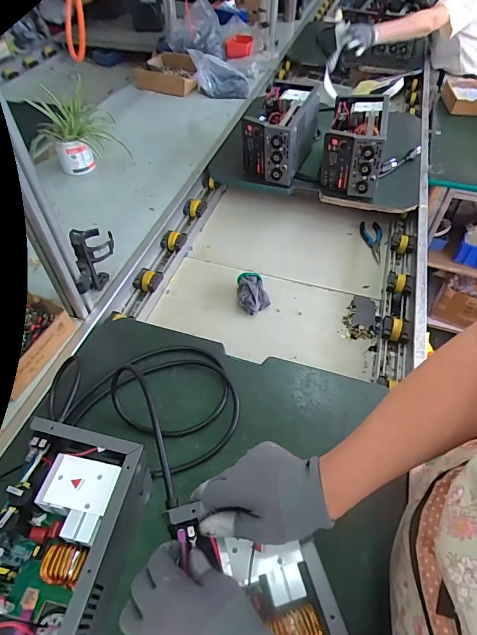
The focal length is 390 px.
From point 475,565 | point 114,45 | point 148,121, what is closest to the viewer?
point 475,565

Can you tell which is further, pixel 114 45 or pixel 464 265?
pixel 114 45

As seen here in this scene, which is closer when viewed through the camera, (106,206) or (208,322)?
(208,322)

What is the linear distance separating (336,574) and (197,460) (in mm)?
236

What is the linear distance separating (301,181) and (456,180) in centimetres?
44.9

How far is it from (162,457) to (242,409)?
0.18m

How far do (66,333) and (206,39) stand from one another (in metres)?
1.39

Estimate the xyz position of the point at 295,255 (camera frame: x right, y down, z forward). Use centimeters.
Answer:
(14.6, -16.1, 100.5)

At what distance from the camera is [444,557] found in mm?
250

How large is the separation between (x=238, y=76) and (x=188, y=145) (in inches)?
17.67

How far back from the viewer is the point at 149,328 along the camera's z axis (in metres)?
0.76

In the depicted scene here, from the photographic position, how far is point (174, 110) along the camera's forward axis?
1.34m

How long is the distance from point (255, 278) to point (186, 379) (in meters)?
0.33

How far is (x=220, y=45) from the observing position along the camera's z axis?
154.2cm

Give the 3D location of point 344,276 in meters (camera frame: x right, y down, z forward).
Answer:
(0.262, -0.100, 0.957)

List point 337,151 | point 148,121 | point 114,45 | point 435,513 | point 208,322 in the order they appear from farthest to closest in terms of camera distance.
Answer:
point 114,45 > point 148,121 > point 337,151 > point 208,322 > point 435,513

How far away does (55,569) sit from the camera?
39.5 cm

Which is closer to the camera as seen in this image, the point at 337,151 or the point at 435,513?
the point at 435,513

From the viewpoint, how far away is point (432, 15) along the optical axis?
1.50 meters

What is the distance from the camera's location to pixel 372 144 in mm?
914

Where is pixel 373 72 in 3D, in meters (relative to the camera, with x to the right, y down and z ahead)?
(0.576, -1.044, 1.654)

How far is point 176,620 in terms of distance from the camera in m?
0.31

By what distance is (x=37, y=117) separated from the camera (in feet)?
3.37
